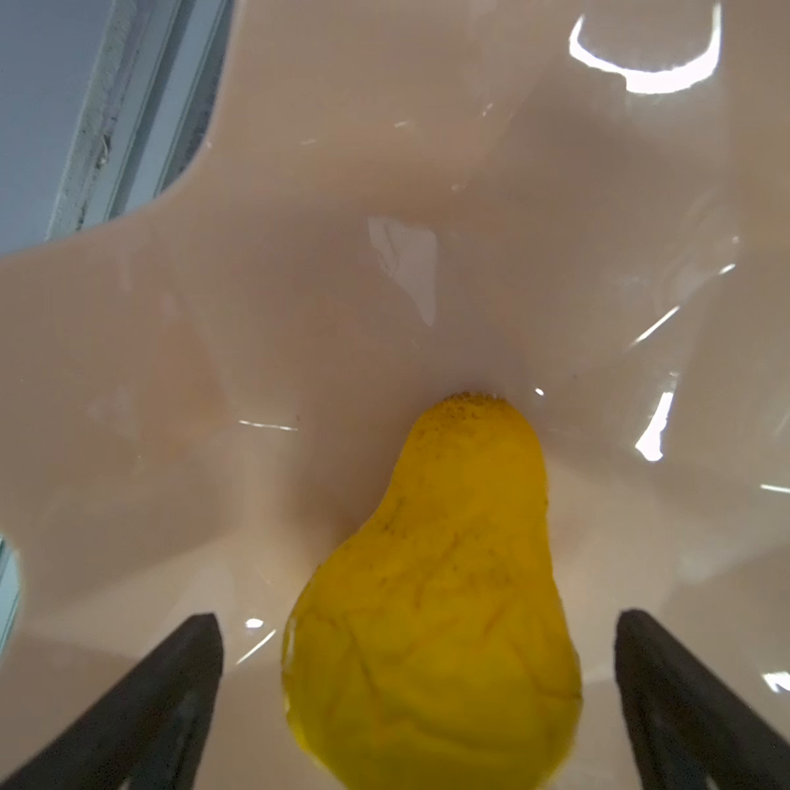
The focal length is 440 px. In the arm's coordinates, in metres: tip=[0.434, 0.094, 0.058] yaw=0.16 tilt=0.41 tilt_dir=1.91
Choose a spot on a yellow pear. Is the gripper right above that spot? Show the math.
Yellow pear: pixel (428, 654)
Spot straight below the gripper: (404, 640)
Error right in the image ~ 0.006 m
Error up in the image ~ 0.010 m, ignoring height (the point only appears below the landing spot because of the viewpoint)
Image right, in the arm's axes = (cos(yaw), sin(yaw)) = (cos(0.16), sin(0.16)) = (0.987, 0.159)
Image up, in the arm's axes = (-sin(yaw), cos(yaw)) = (-0.159, 0.987)
Move = error right * image right + error up * image up = 0.006 * (0.987, 0.159) + 0.010 * (-0.159, 0.987) = (0.004, 0.011) m
New position = tip + move = (0.434, 0.094) + (0.004, 0.011) = (0.438, 0.105) m
Distance to move = sqrt(0.004**2 + 0.011**2) = 0.012 m
Lined up (within 0.02 m)? 0.012 < 0.02, so yes
